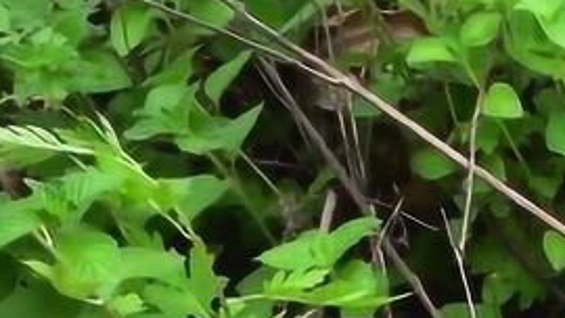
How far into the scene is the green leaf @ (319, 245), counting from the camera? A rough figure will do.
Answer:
4 feet
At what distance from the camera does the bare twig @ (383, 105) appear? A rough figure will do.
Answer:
4 feet
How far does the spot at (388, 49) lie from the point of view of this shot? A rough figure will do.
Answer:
5 feet
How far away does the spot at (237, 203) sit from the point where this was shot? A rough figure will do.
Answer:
5 feet
